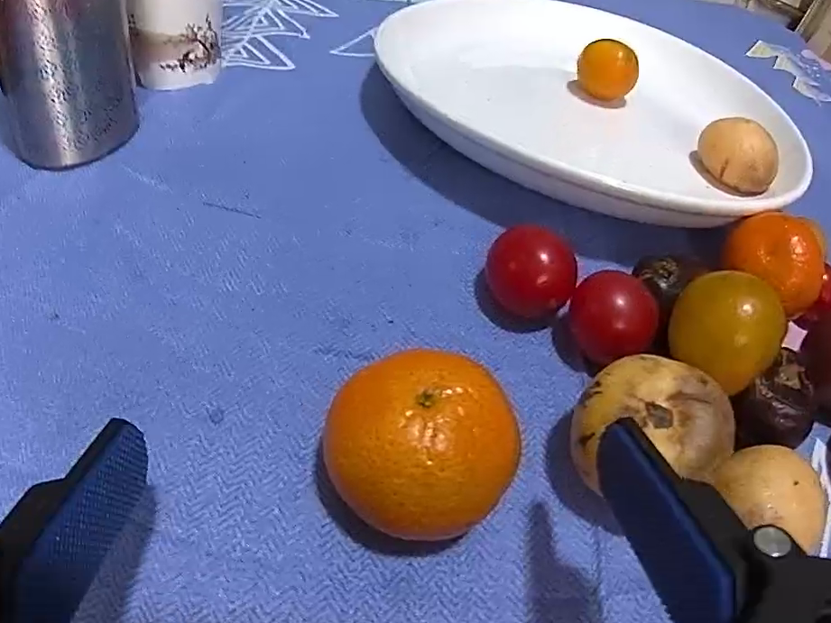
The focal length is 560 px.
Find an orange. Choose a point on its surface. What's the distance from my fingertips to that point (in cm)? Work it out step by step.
Where the fingertips would meet: at (369, 415), depth ~ 13.1 cm
Orange: at (421, 432), depth ~ 11.3 cm
Forward = object depth - fingertip depth = 11.3 - 13.1 = -1.8 cm
Right of the fingertips ~ 1.1 cm
Down from the fingertips ~ -0.1 cm
Distance = sqrt(forward**2 + right**2 + down**2) = sqrt((-1.8)**2 + 1.1**2 + (-0.1)**2) = 2.1 cm
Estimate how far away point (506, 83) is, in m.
0.31
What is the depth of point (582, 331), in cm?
16.6
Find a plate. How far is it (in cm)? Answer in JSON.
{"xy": [481, 69], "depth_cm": 31.6}
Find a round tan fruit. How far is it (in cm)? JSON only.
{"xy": [677, 403], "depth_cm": 12.2}
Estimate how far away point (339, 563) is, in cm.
12.4
